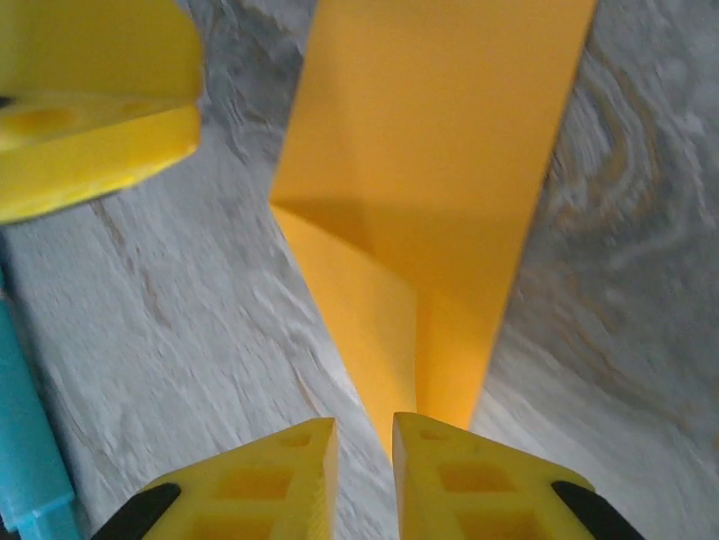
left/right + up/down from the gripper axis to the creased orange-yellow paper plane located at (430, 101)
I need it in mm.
23mm right / 60mm up
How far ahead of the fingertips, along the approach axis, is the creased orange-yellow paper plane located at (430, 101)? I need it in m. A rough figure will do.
0.09m
